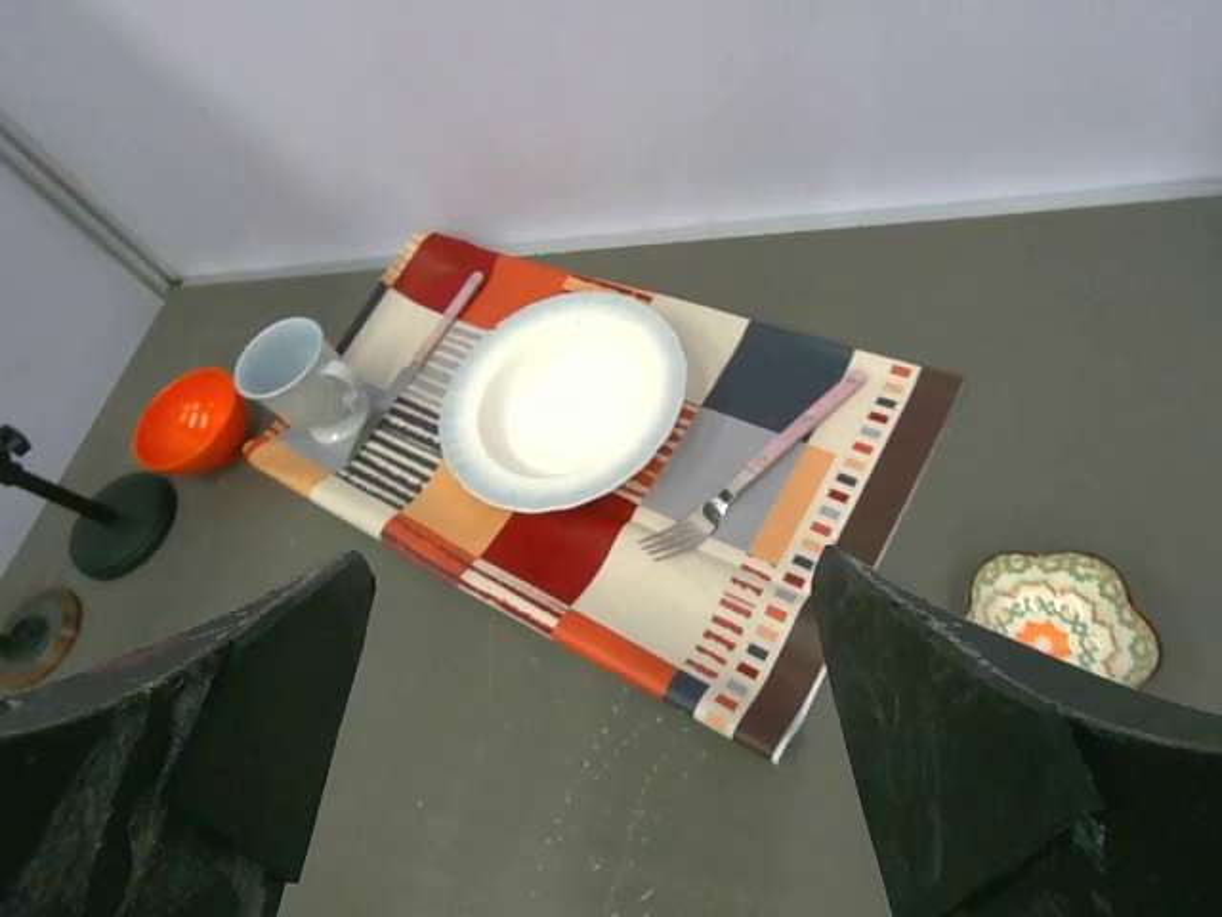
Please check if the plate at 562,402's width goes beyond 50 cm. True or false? False
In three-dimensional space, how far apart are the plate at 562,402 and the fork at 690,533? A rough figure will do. 16 cm
